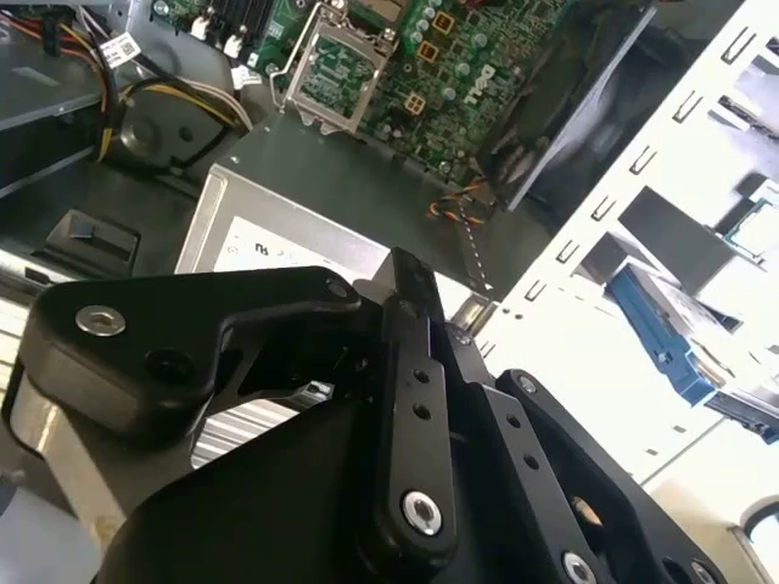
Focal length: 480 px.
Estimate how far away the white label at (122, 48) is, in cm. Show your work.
Actual size ≈ 2.1 cm
Edge pixels: (104, 58), (135, 41)
Size in pixels = √((135 - 104)² + (58 - 41)²) = 35 px
Distance from the camera = focal length · actual size / size in pixels = 480 · 2.1 / 35 = 28.8 cm
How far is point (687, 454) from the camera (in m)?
0.52
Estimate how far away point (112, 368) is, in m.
0.06
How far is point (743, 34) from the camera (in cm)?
16.0
